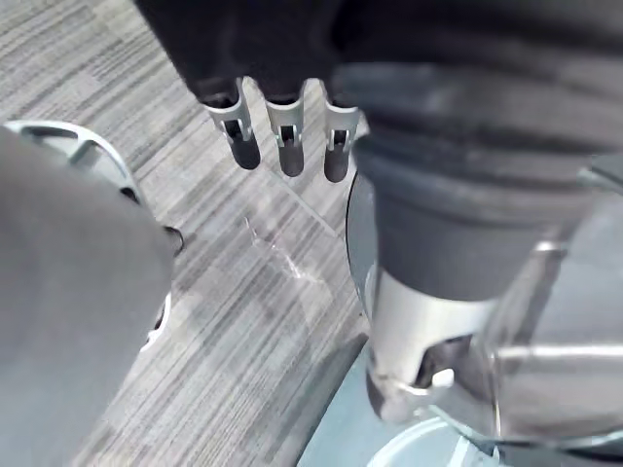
1. Say which is nearer to the lens: the surface at column 333, row 126 or the surface at column 181, row 381.
The surface at column 333, row 126.
2. how far is the surface at column 583, row 240 from the surface at column 356, row 365 in real life
535 mm.
3. Say whether the surface at column 538, row 408 is located less than 400 mm from the camera that shot this.
Yes.
